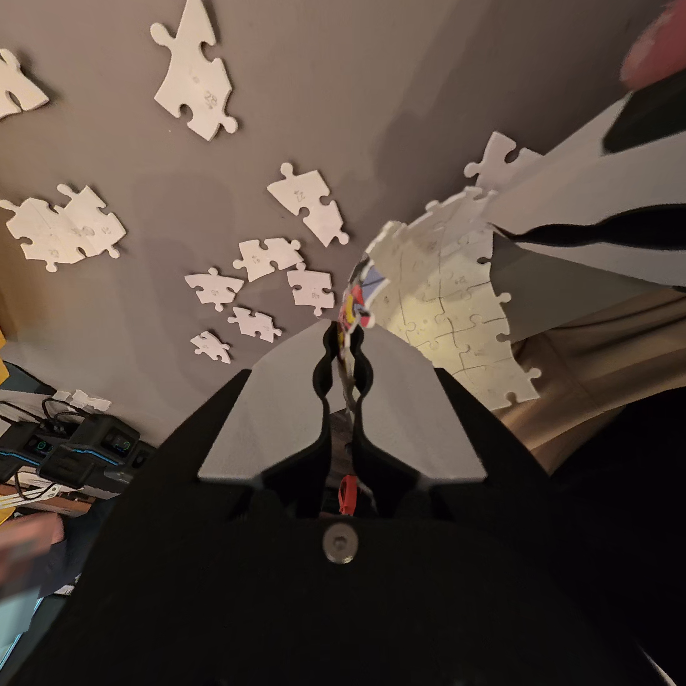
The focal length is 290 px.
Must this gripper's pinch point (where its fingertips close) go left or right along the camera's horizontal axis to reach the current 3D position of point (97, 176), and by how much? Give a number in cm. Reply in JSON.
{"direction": "left", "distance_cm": 12.7}

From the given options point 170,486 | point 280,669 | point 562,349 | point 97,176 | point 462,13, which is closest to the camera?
point 280,669

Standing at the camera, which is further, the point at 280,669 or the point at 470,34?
the point at 470,34

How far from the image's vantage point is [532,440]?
11.14 inches

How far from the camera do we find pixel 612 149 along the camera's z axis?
64 mm

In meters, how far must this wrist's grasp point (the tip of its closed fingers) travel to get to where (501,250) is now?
0.093

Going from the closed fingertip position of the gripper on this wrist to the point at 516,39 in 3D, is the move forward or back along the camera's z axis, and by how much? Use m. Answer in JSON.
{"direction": "back", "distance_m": 0.046}

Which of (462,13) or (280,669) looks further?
(462,13)

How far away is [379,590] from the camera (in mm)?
43

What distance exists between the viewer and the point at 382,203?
14.2cm

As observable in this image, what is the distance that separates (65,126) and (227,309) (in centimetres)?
11.7

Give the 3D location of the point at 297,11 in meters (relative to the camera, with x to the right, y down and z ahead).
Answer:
(-0.015, -0.113, 0.098)

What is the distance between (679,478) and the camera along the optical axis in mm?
201

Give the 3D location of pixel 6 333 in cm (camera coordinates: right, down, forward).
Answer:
(-31.8, -0.9, 27.2)

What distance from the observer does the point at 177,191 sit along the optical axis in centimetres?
14.9

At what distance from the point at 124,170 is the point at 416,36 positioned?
0.144 metres

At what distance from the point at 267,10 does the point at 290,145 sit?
0.129 feet

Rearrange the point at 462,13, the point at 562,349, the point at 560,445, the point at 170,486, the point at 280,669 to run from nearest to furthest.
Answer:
the point at 280,669, the point at 170,486, the point at 462,13, the point at 562,349, the point at 560,445

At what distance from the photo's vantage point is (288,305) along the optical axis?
0.661ft

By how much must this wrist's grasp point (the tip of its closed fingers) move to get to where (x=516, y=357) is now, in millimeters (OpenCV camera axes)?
(185, 26, 164)

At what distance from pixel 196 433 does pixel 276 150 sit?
124 mm

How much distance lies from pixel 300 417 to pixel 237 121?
12.9 cm

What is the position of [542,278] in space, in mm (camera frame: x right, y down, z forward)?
(113, -36, 163)

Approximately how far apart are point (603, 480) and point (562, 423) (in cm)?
5.2

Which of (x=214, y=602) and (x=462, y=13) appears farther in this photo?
(x=462, y=13)

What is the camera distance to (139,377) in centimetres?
31.0

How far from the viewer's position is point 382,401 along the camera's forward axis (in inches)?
3.22
